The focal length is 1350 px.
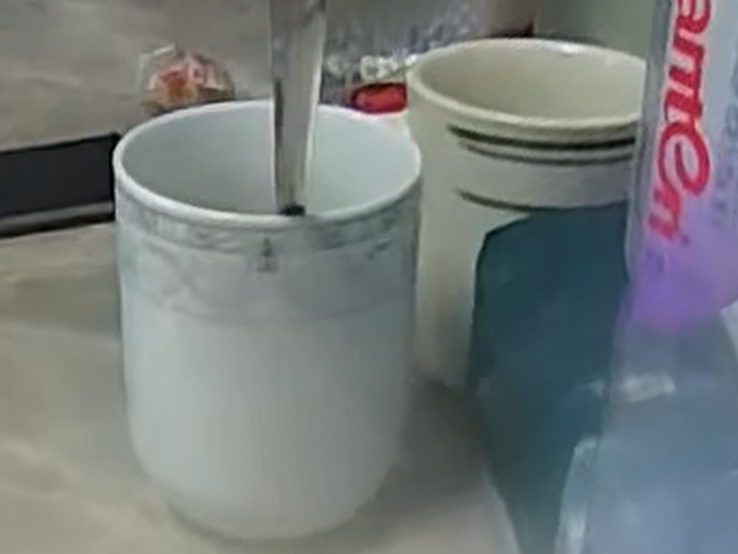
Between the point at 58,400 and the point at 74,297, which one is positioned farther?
the point at 74,297

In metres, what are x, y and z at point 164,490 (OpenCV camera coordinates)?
(-0.057, 0.059, 0.372)

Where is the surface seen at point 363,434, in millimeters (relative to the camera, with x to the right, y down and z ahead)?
(-2, 41, 355)

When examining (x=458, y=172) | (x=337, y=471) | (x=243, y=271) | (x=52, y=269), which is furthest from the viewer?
(x=52, y=269)

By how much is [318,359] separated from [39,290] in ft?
0.642

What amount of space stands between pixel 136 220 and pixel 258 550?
0.333 feet

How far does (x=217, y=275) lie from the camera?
1.038ft

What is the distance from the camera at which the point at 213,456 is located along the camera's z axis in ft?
1.162

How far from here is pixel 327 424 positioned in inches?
13.80

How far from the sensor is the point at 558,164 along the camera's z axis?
0.386m

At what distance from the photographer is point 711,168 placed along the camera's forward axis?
0.212m

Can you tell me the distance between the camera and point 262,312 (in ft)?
1.058

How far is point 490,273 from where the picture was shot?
39.4 centimetres

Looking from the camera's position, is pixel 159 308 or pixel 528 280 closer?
pixel 159 308

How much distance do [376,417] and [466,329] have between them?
59mm

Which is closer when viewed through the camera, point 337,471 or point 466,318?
point 337,471

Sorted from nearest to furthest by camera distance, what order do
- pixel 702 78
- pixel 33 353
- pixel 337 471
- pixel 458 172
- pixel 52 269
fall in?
pixel 702 78, pixel 337 471, pixel 458 172, pixel 33 353, pixel 52 269

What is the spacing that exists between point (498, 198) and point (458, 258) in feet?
0.074

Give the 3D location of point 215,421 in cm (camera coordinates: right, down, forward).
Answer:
(-4.0, 3.7, 34.7)

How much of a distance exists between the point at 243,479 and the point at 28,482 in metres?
0.073

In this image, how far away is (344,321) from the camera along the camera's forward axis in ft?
1.084

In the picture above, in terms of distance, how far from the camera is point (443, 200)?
40.4 cm

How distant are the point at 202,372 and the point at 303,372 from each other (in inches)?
1.00
